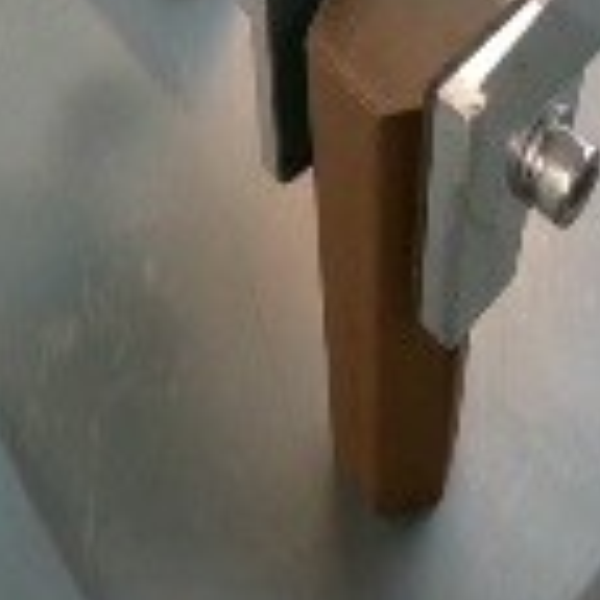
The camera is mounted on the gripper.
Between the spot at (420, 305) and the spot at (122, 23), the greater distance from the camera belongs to the spot at (122, 23).
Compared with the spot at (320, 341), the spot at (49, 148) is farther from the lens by 1.7 in.
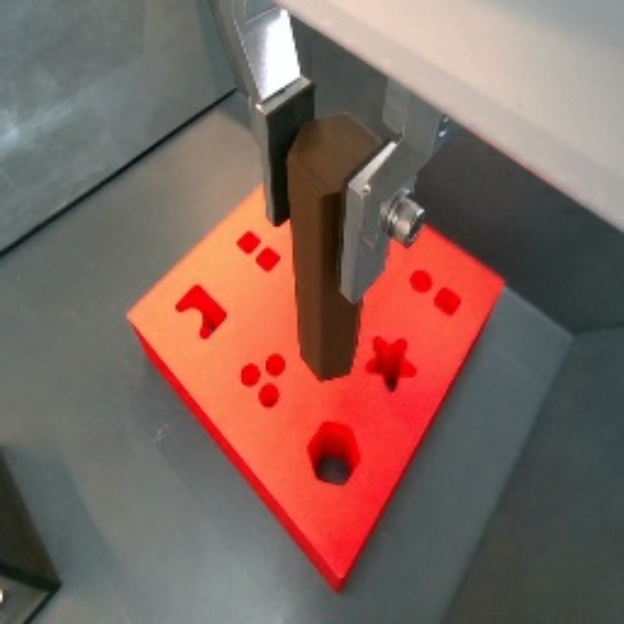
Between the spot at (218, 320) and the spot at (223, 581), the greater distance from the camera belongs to the spot at (218, 320).
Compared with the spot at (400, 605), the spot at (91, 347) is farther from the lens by 3.9 in.
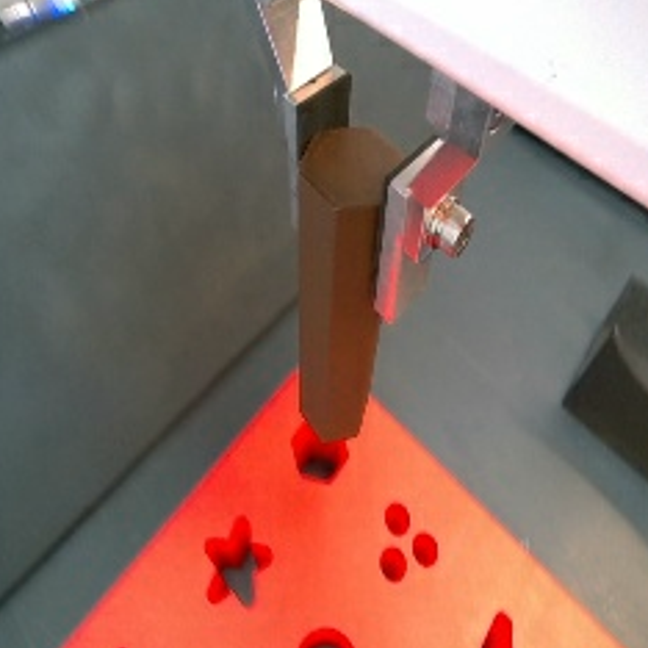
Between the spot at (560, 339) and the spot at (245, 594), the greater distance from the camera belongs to the spot at (560, 339).
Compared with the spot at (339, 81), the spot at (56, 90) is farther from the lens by 5.6 in.
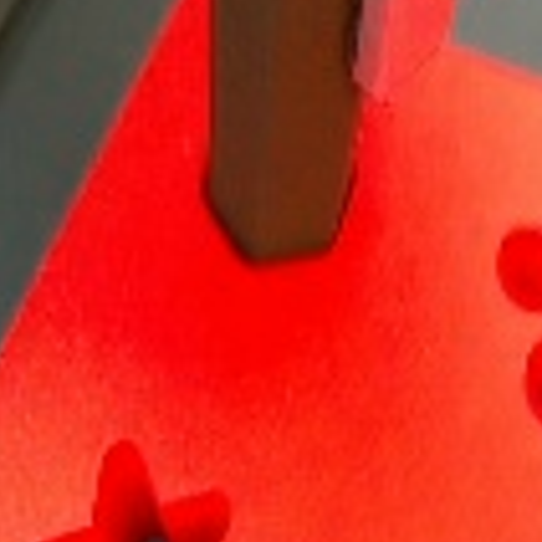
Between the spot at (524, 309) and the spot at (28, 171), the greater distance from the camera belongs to the spot at (28, 171).
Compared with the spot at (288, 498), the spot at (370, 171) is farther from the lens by 1.1 in.
